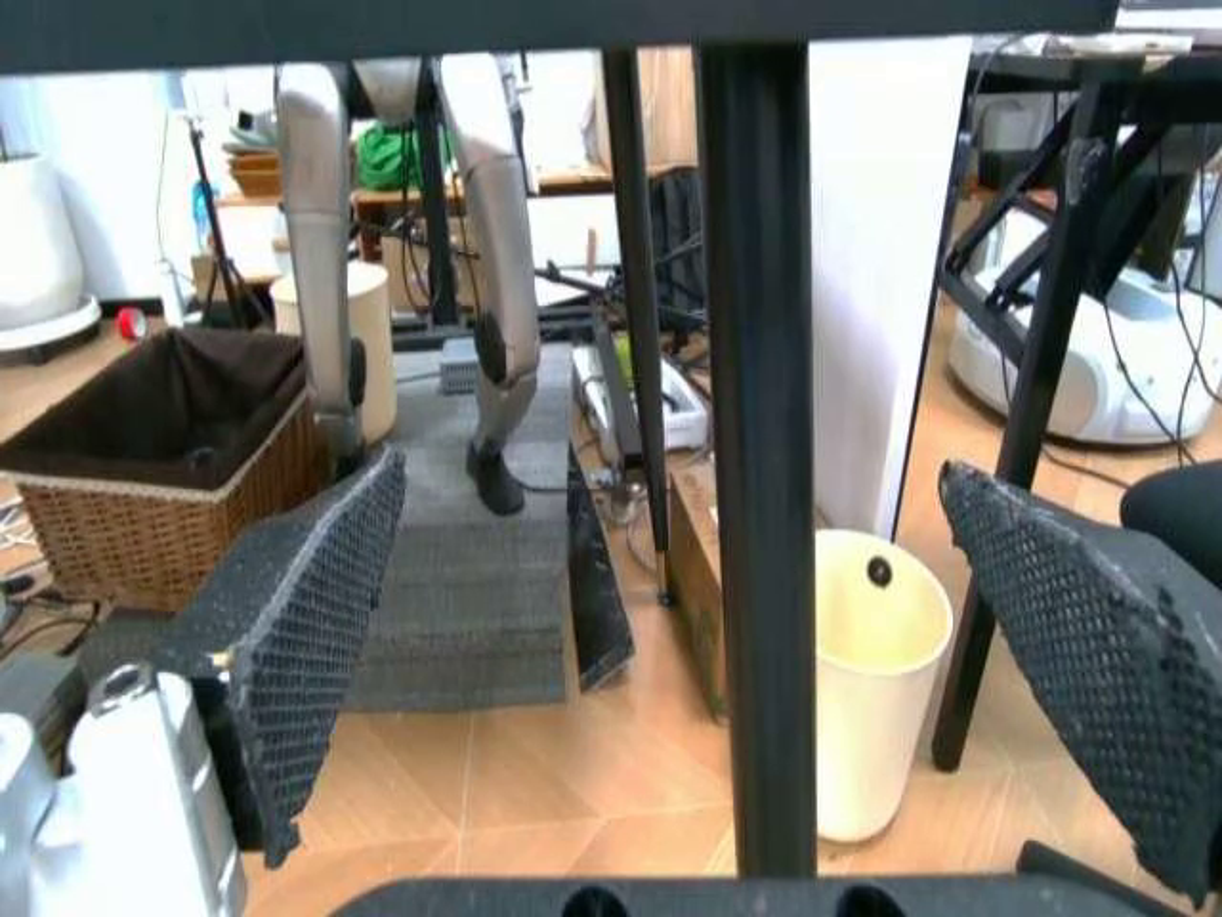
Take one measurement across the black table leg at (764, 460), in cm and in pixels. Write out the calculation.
Actual size ≈ 4.4 cm
Opposite edges: (717, 462), (812, 460)
Size in the image = √((812 - 717)² + (462 - 460)²) = 95 px
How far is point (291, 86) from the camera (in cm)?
86.8
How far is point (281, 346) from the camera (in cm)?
124.9
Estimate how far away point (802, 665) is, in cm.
31.7
